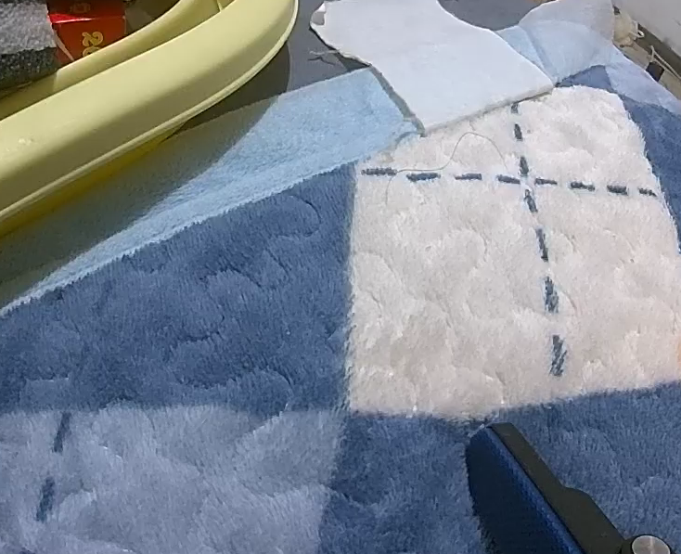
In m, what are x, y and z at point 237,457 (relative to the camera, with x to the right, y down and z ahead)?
(-0.025, 0.045, 0.137)

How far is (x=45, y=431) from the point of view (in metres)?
0.128

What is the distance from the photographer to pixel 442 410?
156mm

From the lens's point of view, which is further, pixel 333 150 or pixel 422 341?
pixel 333 150

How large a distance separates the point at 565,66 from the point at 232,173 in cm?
21.3

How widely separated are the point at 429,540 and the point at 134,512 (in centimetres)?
7.2

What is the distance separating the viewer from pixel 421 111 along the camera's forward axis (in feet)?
0.782

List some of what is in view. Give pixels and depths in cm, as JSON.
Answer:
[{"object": "blue plaid fleece blanket", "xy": [411, 338], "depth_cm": 16.9}]

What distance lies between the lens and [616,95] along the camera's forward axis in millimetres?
286

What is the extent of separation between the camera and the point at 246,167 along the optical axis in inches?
7.77

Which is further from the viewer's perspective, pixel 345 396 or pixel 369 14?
pixel 369 14

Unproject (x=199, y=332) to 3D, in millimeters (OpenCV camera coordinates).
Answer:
(-38, 15, 155)

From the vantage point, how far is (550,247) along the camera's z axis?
8.02 inches

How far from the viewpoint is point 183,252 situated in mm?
170

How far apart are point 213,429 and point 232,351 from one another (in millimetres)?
23

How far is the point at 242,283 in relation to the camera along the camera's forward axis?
0.168 m

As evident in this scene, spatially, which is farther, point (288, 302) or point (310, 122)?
point (310, 122)

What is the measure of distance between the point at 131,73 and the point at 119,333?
0.076m
